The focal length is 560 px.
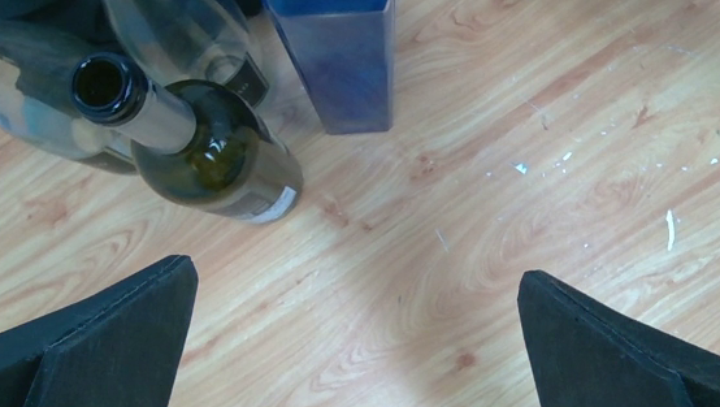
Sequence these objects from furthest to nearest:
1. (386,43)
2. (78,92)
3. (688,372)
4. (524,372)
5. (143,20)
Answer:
(524,372), (143,20), (386,43), (78,92), (688,372)

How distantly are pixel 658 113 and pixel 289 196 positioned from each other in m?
0.330

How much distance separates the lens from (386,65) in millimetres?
333

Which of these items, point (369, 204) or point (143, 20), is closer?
point (143, 20)

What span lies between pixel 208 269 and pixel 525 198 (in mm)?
287

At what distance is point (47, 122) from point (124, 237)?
177 millimetres

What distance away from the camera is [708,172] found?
1.590 feet

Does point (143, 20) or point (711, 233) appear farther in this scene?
point (711, 233)

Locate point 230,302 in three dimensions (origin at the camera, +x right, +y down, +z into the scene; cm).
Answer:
(-11.5, 8.7, 49.6)

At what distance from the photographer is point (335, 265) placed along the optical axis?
494 mm

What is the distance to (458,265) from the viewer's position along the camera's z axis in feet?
1.603

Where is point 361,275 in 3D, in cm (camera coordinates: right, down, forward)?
(0.1, 6.2, 49.2)

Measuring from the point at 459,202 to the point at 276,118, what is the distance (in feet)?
0.592

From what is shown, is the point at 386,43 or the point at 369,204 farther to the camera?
the point at 369,204

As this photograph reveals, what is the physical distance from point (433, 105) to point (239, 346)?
0.273m

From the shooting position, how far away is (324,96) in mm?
387

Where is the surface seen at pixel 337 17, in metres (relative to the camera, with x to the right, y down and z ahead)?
(-0.011, -0.087, 0.261)

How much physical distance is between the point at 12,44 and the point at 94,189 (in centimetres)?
21.9

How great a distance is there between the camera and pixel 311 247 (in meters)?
0.497

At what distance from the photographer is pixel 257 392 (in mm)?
487

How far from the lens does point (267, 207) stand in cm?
40.6

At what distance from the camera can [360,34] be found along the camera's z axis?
28.2 centimetres

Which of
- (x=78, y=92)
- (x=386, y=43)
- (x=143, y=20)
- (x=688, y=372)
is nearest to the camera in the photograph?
(x=688, y=372)
